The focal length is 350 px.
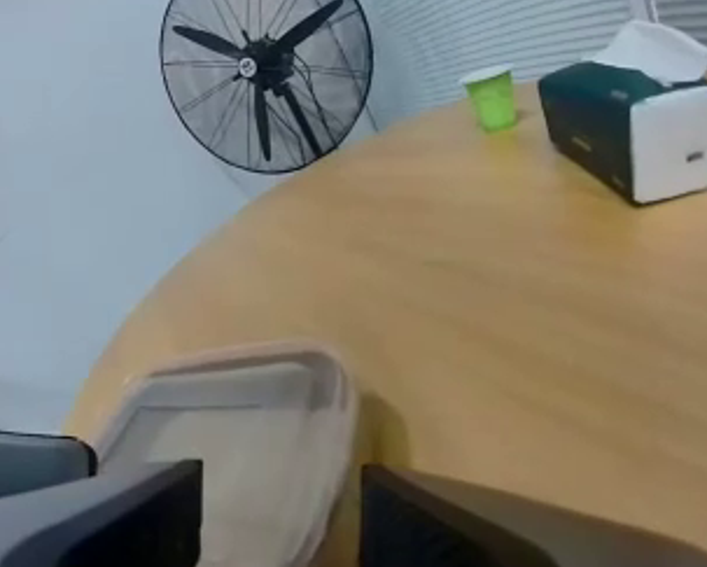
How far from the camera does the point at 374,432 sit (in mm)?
173

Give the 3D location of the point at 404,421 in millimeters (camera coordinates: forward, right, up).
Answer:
(172, 27, -68)

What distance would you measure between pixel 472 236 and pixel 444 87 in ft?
3.19

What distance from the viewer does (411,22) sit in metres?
0.96

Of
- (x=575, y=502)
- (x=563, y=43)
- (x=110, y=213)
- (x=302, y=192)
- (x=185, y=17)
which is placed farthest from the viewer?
(x=110, y=213)

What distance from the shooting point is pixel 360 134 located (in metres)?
1.46

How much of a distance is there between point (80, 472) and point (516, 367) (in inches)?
8.39

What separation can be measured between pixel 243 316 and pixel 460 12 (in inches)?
38.51

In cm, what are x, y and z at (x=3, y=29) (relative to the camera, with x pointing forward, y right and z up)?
(82.6, -137.3, 110.4)

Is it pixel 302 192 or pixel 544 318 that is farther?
pixel 302 192

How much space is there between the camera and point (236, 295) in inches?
14.40

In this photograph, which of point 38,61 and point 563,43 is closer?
point 563,43

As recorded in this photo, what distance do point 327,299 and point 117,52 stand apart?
158.5 cm

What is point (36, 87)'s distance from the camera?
0.98m

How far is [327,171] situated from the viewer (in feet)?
2.10

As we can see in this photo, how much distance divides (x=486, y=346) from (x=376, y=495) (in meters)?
0.13

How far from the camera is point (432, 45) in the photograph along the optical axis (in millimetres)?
962

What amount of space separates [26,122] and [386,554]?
1.80 m

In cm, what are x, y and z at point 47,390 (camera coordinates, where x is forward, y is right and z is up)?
(135.3, -156.2, -56.5)

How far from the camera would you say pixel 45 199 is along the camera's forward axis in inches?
44.81

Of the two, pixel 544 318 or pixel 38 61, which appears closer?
pixel 544 318

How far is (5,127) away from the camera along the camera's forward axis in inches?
37.90

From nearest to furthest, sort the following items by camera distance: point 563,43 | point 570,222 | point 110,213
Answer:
point 570,222 → point 563,43 → point 110,213
